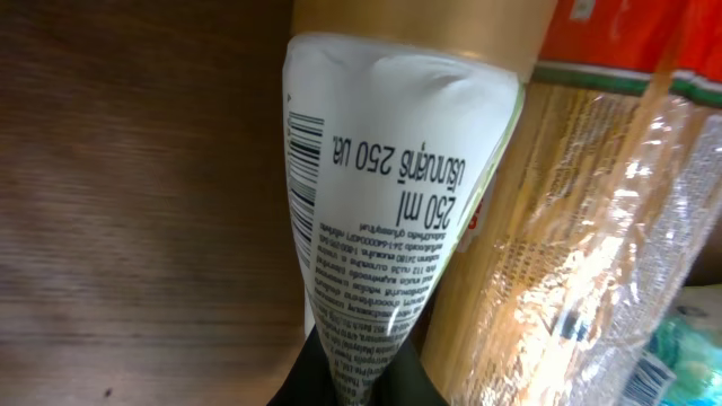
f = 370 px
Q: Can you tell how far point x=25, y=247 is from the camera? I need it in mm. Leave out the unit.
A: 124
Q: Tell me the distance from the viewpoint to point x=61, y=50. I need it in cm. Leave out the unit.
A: 10.4
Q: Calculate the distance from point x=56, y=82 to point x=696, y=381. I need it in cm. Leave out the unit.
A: 24.4
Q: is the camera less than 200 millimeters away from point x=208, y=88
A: yes
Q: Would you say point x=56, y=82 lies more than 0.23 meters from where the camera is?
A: no
